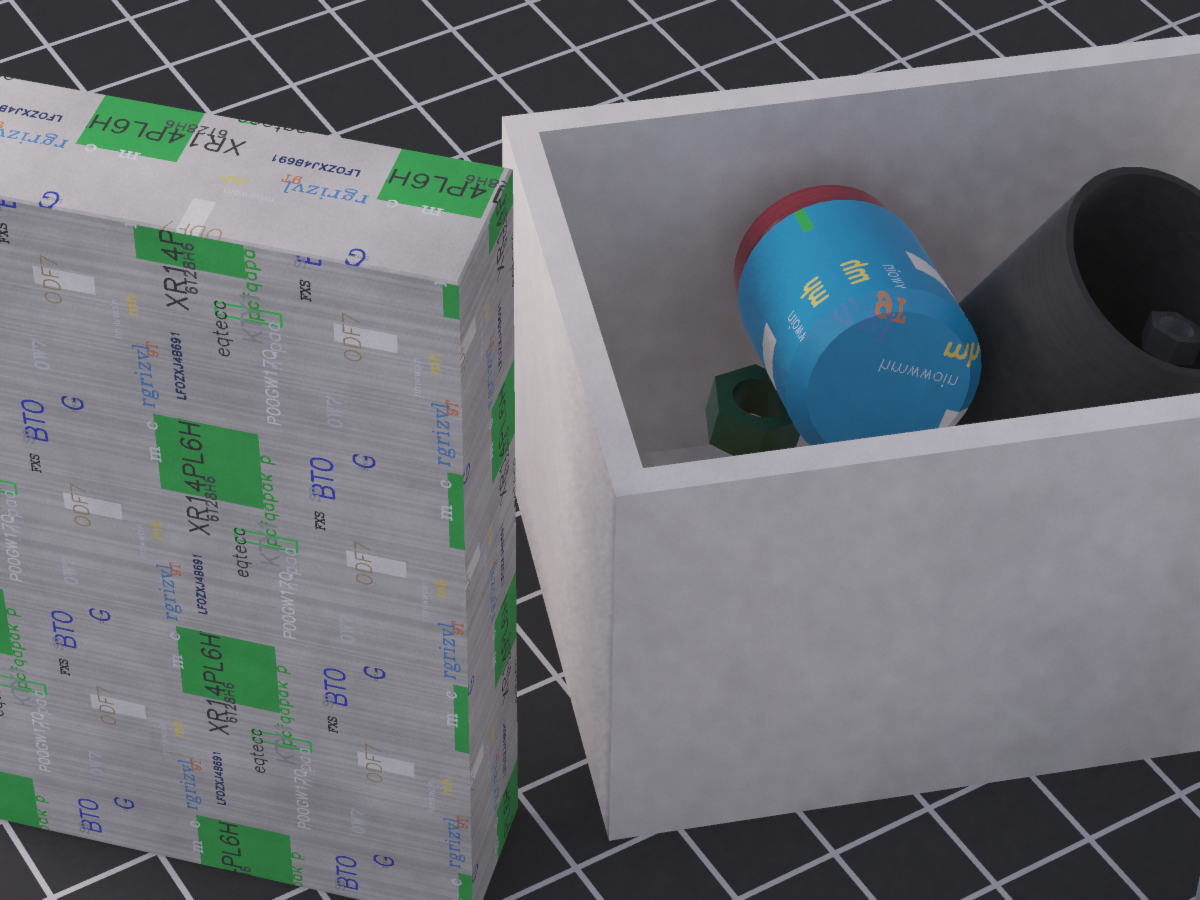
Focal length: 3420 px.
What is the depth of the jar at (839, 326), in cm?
119.8
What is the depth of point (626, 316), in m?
1.297
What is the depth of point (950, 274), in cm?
131.7
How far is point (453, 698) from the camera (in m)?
1.102
